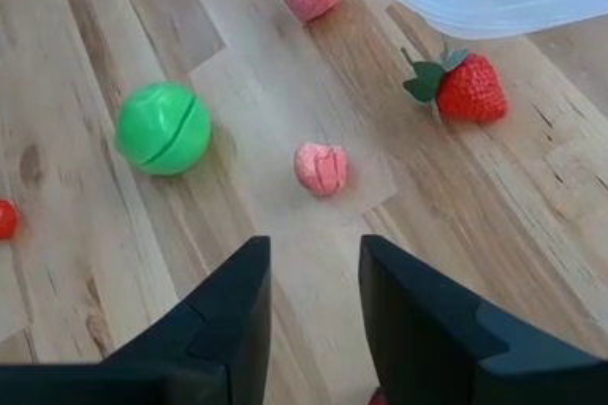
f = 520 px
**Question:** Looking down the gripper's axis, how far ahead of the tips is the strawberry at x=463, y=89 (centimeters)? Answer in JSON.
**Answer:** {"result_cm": 13.6}

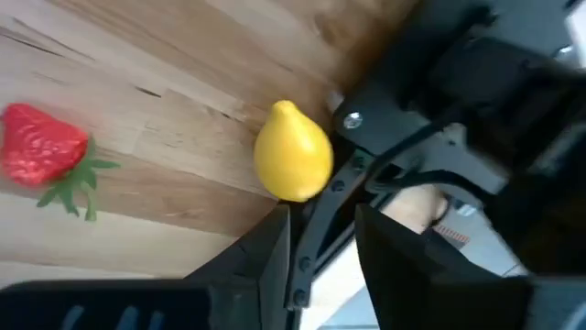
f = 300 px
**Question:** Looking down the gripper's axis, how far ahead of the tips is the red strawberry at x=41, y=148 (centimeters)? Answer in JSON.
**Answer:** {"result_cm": 3.2}

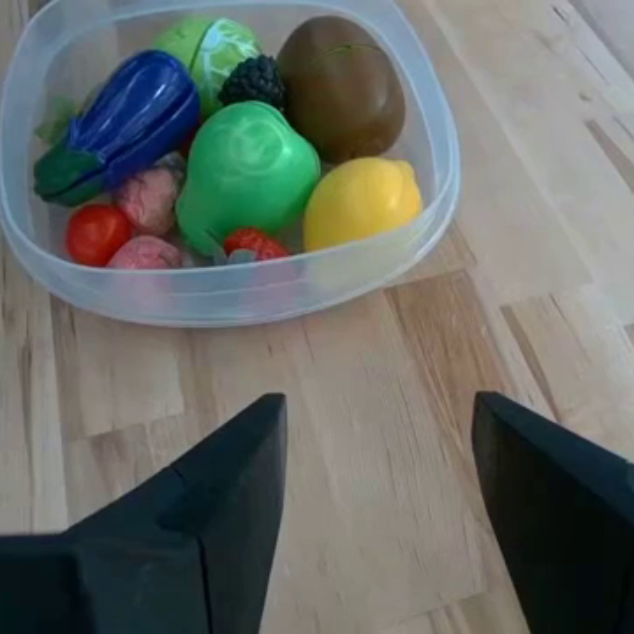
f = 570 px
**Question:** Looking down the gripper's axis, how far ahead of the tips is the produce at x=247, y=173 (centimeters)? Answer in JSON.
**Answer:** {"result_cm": 11.5}

